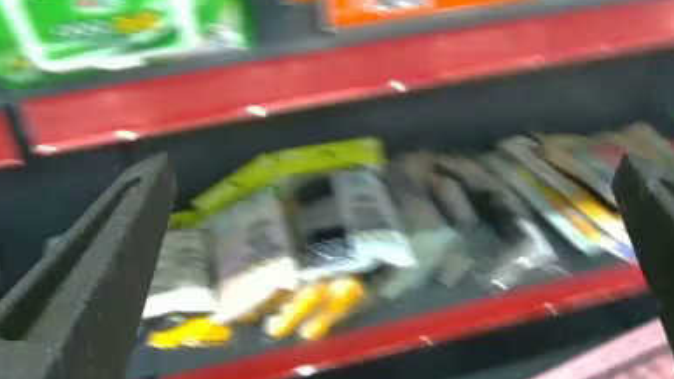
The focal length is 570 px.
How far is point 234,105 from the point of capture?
0.47 meters

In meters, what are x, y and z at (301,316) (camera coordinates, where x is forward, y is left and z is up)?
(0.750, 0.047, -0.167)

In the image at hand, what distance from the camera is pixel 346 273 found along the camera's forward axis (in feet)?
2.39

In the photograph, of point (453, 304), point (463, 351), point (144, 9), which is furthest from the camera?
point (463, 351)

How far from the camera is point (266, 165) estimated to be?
2.813 ft

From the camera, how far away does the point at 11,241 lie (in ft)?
2.91

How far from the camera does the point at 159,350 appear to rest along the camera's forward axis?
0.76 m

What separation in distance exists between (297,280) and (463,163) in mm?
346

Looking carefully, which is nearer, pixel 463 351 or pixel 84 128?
pixel 84 128

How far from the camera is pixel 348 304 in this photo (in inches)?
29.18

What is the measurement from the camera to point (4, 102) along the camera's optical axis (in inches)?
17.43

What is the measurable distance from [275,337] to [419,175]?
0.33 m

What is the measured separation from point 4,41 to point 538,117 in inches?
31.38

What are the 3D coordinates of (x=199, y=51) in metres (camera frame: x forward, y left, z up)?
(0.454, 0.108, 0.108)

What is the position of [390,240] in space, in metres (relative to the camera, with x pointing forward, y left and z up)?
(0.744, -0.068, -0.067)

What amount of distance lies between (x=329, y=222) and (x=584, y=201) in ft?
1.28

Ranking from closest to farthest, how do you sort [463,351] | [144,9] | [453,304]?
[144,9] < [453,304] < [463,351]

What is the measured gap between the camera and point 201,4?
426 millimetres

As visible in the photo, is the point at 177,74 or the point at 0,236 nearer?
the point at 177,74

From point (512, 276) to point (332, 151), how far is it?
315 mm

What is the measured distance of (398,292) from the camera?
0.76 meters

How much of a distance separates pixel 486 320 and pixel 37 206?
0.67m
